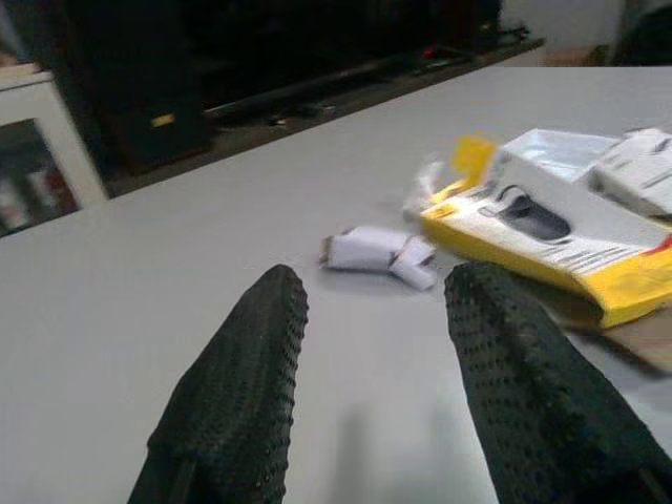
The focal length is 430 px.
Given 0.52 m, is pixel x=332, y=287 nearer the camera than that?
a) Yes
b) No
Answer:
a
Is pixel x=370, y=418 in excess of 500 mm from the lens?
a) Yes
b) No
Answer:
b
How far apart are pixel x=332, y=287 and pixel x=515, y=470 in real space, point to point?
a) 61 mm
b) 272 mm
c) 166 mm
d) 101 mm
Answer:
b
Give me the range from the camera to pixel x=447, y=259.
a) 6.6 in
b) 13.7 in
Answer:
b
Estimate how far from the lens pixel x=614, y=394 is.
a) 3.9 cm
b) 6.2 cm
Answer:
b
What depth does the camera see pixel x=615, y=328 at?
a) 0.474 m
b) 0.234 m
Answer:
b
